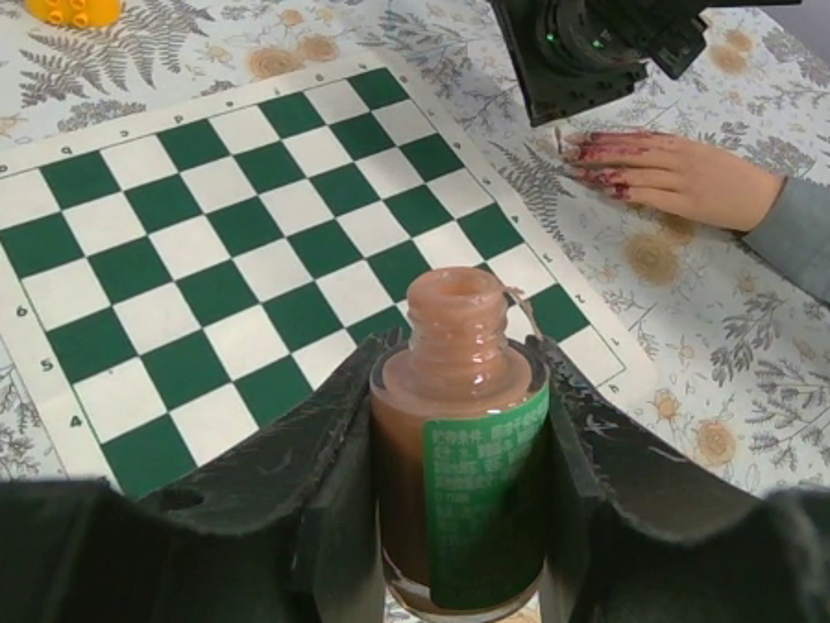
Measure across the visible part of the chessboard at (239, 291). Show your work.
Physical size: about 33.7 cm
Edges: (9, 351), (532, 216)
Size in pixels = sqrt((532 - 9)^2 + (351 - 216)^2) = 540 px
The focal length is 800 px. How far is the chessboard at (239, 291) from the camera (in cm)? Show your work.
Depth = focal length * physical size / size in pixels = 800 * 33.7 / 540 = 49.9 cm
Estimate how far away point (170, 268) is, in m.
0.47
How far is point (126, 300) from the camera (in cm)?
45.4
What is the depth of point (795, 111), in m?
0.74
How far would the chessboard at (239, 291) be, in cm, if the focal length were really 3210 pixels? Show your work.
Depth = focal length * physical size / size in pixels = 3210 * 33.7 / 540 = 200.3 cm
